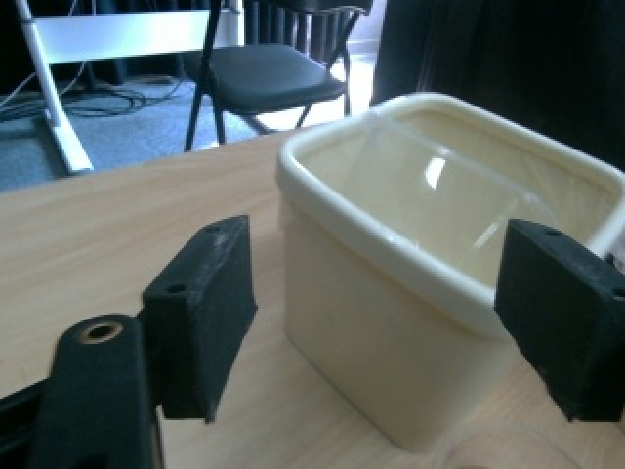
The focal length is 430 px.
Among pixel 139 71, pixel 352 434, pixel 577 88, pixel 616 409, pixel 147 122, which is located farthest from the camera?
pixel 139 71

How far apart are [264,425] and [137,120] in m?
1.774

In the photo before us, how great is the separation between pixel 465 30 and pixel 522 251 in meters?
1.603

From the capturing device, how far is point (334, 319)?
9.66 inches

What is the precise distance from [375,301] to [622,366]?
14.2 cm

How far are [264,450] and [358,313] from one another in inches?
4.06

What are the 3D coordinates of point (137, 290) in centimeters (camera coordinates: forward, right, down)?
(33.3, -13.4, 4.3)

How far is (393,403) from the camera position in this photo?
0.236 meters

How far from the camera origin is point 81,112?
5.899ft

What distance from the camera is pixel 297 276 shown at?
0.852 feet

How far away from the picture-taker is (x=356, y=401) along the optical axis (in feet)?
0.878

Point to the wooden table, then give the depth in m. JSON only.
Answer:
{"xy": [41, 255], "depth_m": 0.354}

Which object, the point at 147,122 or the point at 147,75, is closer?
the point at 147,122

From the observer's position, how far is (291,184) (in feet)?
0.708

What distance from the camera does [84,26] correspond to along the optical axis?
61.68 inches

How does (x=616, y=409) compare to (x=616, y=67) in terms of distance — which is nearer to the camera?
(x=616, y=409)

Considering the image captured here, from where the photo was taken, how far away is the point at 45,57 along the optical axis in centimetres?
150.8

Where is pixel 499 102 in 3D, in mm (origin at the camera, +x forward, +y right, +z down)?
(1461, 661, -467)
